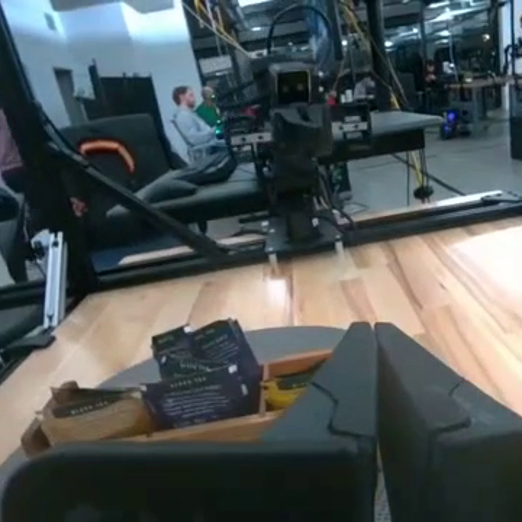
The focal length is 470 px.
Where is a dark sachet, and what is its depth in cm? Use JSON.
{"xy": [205, 398], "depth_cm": 32.1}
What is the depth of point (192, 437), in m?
0.310
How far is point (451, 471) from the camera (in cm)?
5.7
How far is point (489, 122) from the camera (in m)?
5.979
